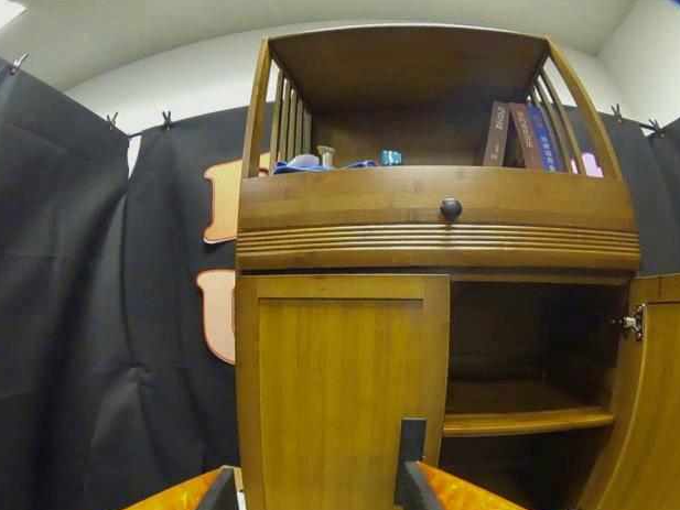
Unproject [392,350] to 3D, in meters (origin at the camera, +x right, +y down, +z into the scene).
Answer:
(0.065, 0.129, 0.406)

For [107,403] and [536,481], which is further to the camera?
[107,403]

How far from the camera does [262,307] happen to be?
0.446 metres

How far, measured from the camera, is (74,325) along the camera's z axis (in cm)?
80.6

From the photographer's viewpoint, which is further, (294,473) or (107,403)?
(107,403)

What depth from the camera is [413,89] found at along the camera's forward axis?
0.841 metres

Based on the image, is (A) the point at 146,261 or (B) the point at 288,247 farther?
(A) the point at 146,261

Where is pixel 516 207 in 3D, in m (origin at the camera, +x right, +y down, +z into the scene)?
(0.231, -0.079, 0.424)

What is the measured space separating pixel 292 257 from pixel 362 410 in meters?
0.240

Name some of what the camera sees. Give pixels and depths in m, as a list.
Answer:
- black handle (412, 436): 0.369 m
- open top shelf (520, 136): 0.609 m
- inner shelf (526, 419): 0.393 m
- brown wooden shoe cabinet (438, 213): 0.434 m

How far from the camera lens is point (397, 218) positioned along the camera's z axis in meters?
0.438

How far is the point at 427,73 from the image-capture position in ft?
2.527

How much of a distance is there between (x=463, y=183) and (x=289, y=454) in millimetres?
478

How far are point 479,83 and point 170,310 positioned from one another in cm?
122.0

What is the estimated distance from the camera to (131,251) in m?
1.101

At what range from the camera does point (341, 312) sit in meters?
0.427

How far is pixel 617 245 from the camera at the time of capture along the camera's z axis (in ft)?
1.260

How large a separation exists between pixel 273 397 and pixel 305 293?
0.535 feet
